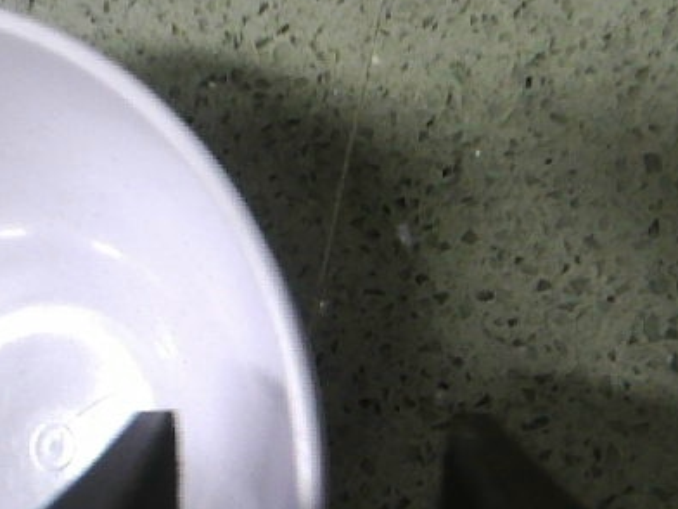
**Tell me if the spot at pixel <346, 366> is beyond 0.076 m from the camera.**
Yes

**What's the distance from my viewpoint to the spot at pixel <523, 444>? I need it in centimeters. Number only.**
13.9

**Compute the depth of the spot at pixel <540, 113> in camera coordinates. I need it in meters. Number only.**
0.146

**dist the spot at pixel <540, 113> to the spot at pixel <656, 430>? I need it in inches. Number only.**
2.2

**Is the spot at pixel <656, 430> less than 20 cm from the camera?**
Yes

